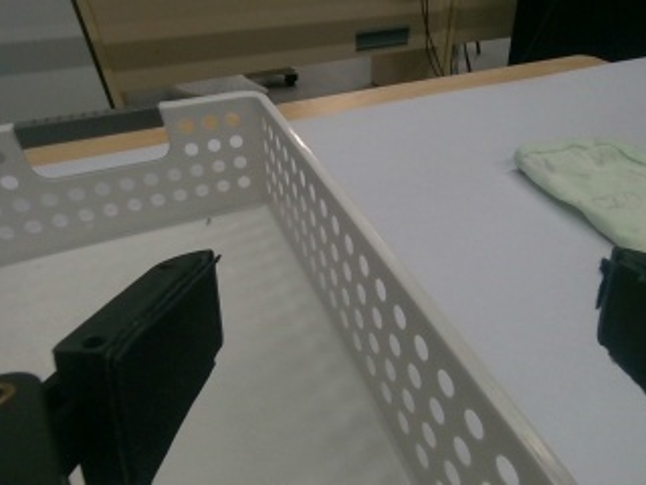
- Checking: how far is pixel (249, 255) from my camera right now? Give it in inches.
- approximately 11.4 in
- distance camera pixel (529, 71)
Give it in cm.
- approximately 60.7 cm
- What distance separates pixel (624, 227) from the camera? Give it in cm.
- approximately 27.8 cm
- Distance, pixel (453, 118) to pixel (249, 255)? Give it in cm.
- approximately 27.9 cm
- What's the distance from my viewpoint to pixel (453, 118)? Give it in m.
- approximately 0.447 m
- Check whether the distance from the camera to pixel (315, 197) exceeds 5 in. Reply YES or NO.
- YES
